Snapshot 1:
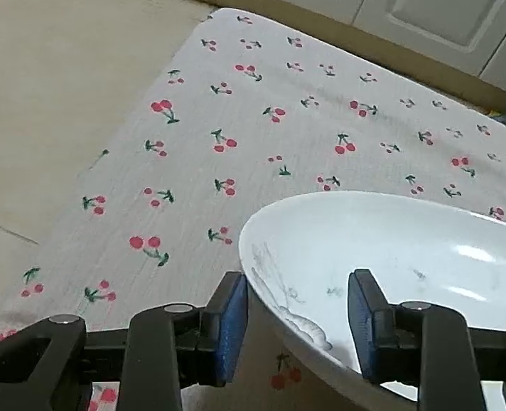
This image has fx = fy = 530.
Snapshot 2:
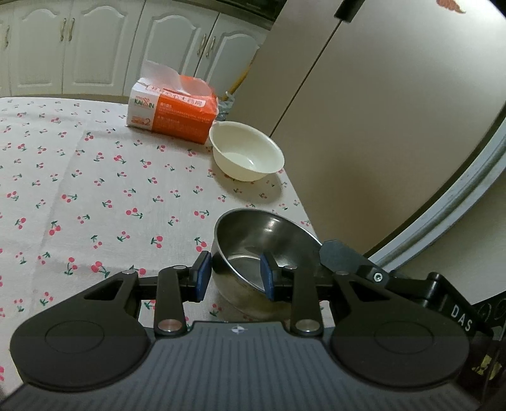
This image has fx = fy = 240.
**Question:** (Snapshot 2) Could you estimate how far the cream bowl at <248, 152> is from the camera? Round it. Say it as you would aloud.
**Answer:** Thirty-three centimetres.

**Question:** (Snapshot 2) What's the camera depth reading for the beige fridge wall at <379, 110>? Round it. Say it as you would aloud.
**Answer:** Thirty-eight centimetres.

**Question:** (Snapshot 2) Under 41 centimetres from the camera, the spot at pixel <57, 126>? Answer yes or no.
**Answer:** Yes.

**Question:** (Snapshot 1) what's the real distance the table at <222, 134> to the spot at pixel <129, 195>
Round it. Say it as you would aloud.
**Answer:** Seven centimetres.

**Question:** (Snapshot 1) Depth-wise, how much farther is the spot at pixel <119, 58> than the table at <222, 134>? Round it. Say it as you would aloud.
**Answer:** Seventy-eight centimetres.

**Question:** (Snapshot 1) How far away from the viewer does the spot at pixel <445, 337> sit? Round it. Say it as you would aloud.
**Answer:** Eight centimetres.

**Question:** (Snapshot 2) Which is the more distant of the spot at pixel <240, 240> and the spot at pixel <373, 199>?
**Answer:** The spot at pixel <373, 199>.

